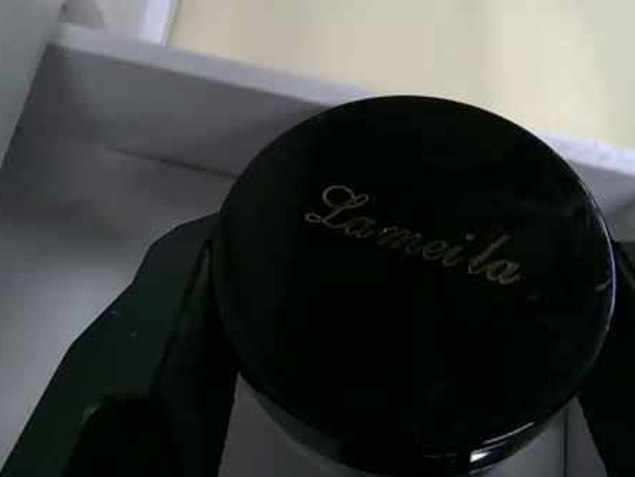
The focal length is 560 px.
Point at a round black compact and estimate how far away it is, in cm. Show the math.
Location: (415, 271)
Edges: (307, 121), (523, 445)
Size in the image = √((523 − 307)² + (445 − 121)²) = 389 px
Physical size ≈ 4.9 cm
Depth = focal length × physical size / size in the image = 560 × 4.9 / 389 = 7.1 cm
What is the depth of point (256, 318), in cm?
6.6
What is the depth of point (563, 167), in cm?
7.6
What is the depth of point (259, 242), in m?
0.070
